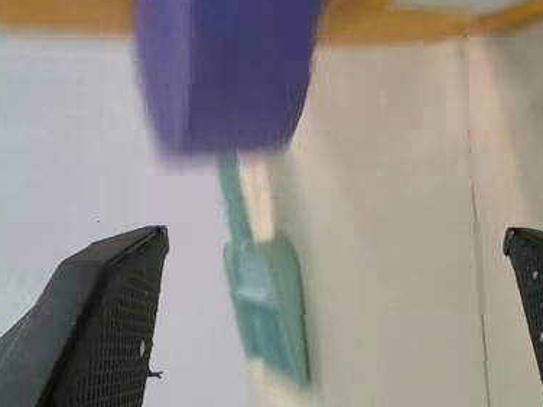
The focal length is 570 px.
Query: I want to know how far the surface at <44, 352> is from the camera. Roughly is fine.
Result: 0.06 metres
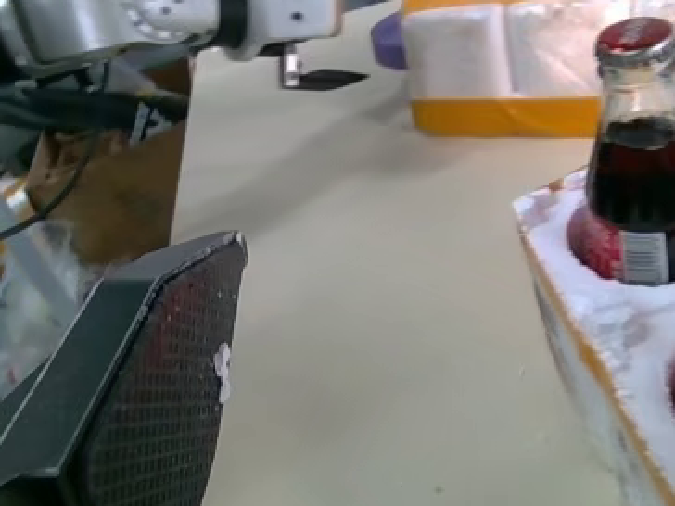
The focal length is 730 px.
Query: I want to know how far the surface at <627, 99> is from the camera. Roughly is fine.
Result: 0.25 metres
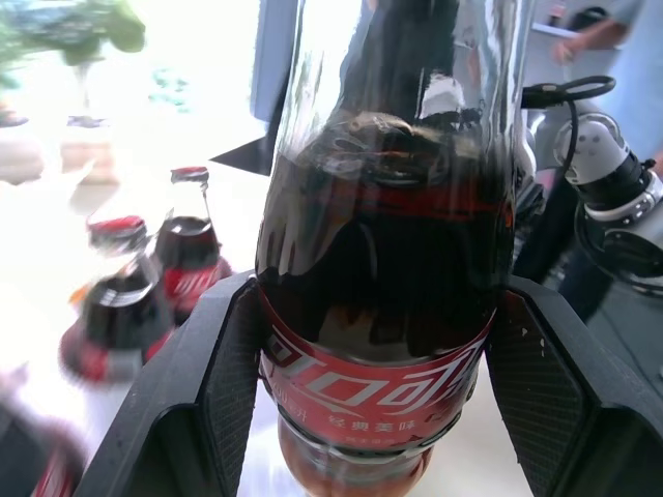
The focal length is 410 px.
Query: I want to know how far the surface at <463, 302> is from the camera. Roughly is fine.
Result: 0.07 metres
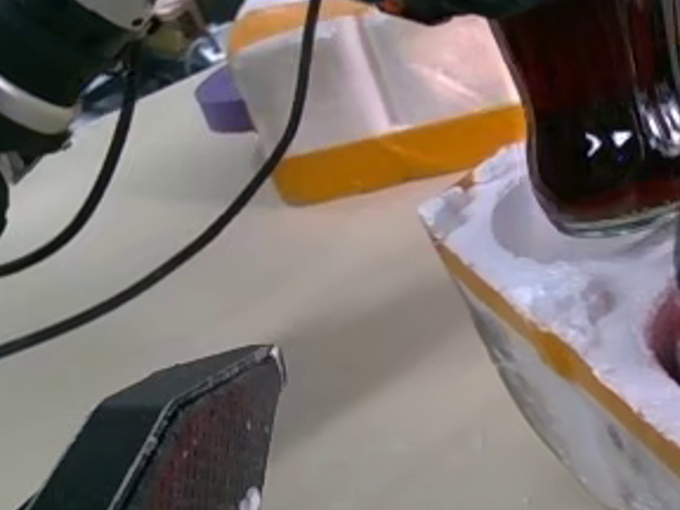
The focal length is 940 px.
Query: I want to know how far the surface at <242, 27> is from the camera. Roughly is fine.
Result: 0.55 metres
